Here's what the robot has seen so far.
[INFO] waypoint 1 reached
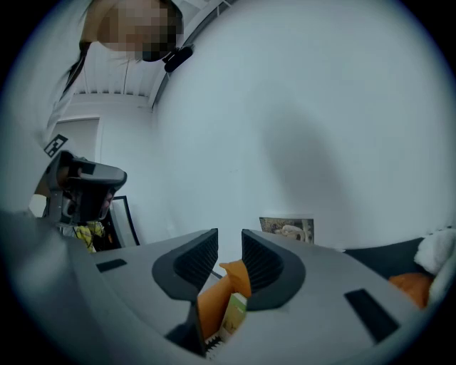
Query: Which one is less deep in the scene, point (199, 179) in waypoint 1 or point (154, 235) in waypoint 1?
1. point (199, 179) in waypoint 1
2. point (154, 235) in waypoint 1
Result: 1. point (199, 179) in waypoint 1
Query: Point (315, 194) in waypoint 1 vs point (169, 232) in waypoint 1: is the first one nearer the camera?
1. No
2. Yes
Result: 2. Yes
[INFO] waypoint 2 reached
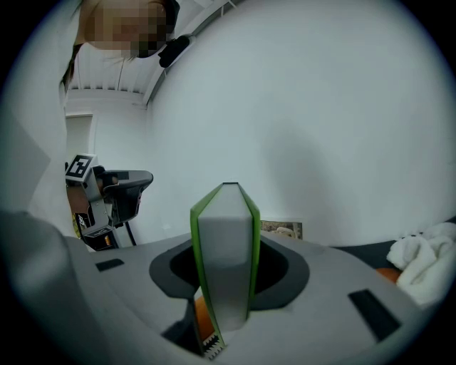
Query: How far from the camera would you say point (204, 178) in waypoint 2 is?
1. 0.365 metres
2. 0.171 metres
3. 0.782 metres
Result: 3. 0.782 metres
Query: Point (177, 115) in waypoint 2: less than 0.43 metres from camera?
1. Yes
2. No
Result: 2. No
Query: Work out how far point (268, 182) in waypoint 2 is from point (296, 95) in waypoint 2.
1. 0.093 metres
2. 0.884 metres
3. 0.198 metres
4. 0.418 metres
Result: 4. 0.418 metres
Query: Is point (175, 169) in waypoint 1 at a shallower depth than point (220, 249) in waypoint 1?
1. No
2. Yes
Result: 1. No
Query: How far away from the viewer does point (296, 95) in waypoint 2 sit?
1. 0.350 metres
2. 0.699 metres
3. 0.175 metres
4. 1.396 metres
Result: 1. 0.350 metres
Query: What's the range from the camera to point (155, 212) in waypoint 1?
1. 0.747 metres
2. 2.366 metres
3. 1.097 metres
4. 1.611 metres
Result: 4. 1.611 metres
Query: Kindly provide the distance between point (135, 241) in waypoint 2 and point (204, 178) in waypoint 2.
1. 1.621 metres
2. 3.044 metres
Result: 1. 1.621 metres
